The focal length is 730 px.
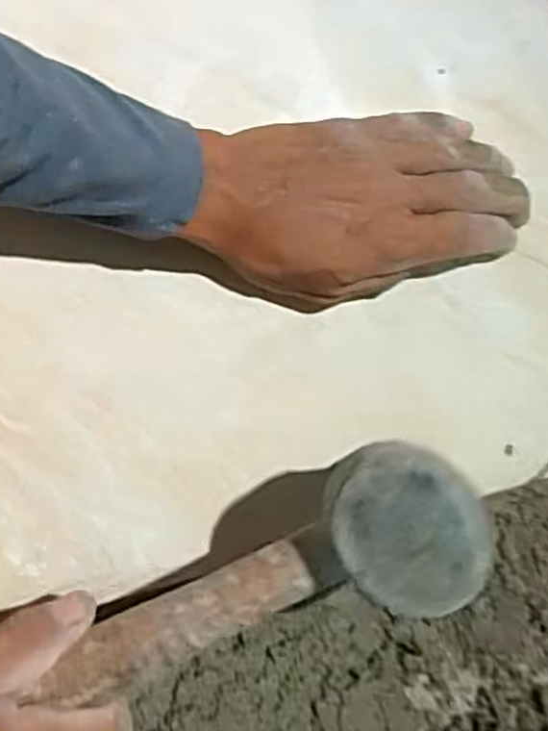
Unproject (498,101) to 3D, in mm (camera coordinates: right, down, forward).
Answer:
(126, -153, 425)

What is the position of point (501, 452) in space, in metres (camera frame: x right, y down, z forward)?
(0.113, 0.038, 0.431)

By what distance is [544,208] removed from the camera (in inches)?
17.12

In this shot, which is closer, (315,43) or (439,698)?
(315,43)

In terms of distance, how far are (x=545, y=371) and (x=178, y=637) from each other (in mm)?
240

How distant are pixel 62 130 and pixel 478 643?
372 millimetres

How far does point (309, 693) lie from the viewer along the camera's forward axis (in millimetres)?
443

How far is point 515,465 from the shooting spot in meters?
0.433

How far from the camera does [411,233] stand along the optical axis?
377mm

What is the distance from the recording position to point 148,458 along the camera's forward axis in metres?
0.397

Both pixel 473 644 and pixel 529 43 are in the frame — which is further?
pixel 473 644

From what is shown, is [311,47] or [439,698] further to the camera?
[439,698]

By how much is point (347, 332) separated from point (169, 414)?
4.17 inches

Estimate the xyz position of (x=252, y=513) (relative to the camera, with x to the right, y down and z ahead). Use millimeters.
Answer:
(-15, 71, 411)

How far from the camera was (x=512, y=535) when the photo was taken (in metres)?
0.492

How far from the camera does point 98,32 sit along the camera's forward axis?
390mm

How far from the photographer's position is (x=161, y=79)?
393mm

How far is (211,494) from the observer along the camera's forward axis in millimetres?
404

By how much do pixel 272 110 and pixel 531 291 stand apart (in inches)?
6.76

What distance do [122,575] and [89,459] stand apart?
59mm

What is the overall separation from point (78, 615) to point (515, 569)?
266mm
